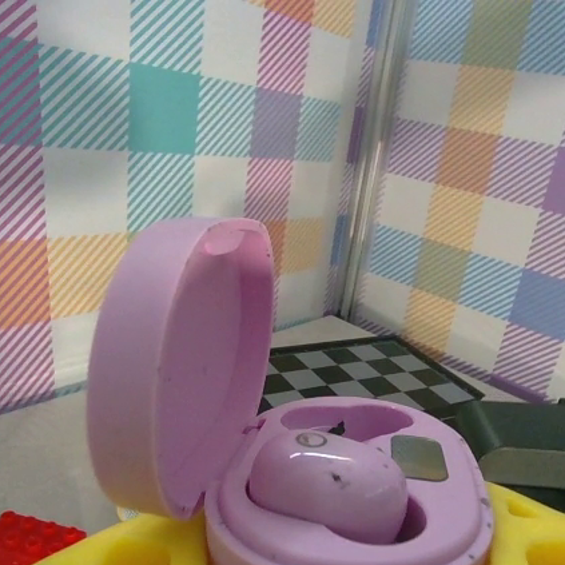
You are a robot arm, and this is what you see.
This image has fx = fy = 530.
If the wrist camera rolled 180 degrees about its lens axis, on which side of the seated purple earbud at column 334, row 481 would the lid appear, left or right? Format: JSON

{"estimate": "right"}

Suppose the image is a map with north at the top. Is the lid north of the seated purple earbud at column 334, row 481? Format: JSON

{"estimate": "yes"}

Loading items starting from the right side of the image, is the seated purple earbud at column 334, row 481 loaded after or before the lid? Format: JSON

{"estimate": "before"}

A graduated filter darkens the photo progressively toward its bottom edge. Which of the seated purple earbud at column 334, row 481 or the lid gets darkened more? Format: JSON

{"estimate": "the seated purple earbud"}

